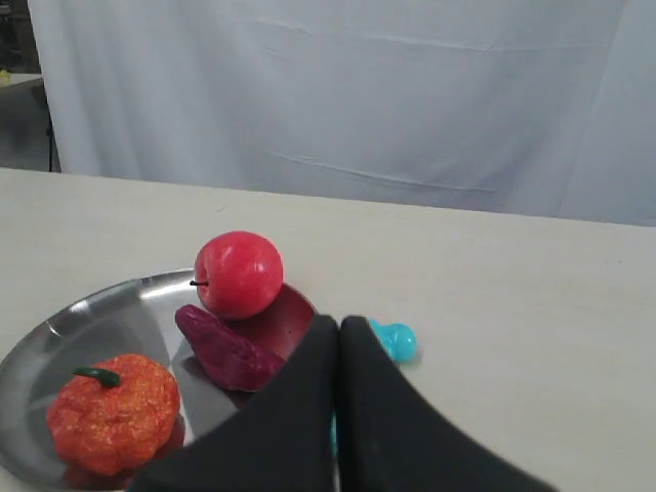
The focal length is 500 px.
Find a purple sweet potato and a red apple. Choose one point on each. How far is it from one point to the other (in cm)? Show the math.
Purple sweet potato: pixel (238, 364), depth ≈ 38.1 cm
Red apple: pixel (238, 279), depth ≈ 43.6 cm
Difference across the image ≈ 5.9 cm
Depth difference = 43.6 − 38.1 = 5.5 cm
Distance = √(difference across the image² + depth difference²) = √(5.9² + 5.5²) = 8.1 cm
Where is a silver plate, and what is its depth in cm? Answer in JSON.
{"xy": [126, 318], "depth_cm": 47.4}
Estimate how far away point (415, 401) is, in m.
0.081
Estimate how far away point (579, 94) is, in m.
0.844
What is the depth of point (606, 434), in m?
0.347
